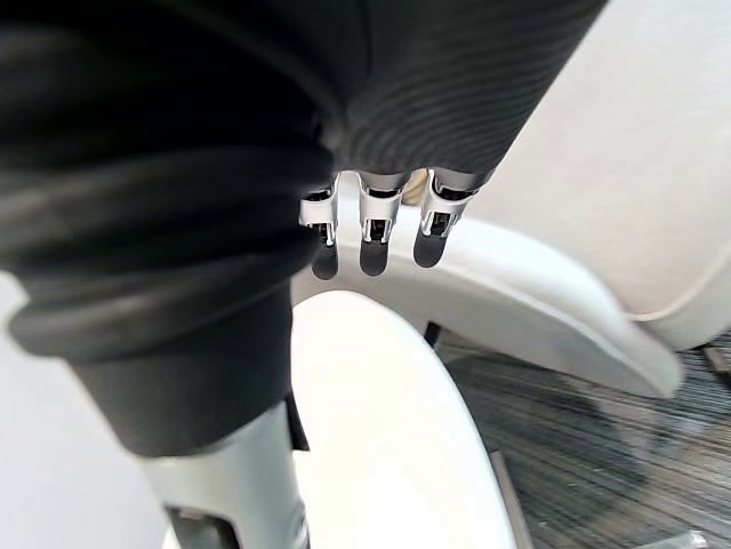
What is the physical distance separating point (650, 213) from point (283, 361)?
0.363 metres

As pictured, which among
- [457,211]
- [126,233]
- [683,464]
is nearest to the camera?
[126,233]

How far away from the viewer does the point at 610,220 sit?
314 mm

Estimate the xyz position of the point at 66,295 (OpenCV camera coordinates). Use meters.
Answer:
(-0.038, 0.001, 0.045)

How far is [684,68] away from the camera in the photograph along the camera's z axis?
297 mm

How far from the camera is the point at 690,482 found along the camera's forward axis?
1.511 feet

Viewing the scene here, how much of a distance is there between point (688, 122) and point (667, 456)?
0.467m

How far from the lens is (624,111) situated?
12.96 inches

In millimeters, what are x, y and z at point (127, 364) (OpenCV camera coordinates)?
(-33, 11, 51)

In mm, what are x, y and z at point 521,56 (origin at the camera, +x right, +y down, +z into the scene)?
(27, -38, 56)

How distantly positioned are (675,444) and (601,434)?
0.319 feet

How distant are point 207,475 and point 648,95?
445mm

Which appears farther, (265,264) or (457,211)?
(457,211)

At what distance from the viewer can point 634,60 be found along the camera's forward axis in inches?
13.26

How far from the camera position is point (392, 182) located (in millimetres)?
98

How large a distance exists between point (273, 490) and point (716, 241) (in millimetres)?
391

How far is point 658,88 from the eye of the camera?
0.309 meters

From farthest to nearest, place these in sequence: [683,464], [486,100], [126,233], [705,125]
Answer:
[683,464], [705,125], [486,100], [126,233]

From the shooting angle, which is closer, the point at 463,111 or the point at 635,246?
the point at 463,111

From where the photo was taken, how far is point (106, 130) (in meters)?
0.038

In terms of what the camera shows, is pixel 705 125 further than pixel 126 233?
Yes

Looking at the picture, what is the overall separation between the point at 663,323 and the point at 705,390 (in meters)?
0.290

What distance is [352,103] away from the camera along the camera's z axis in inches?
2.40
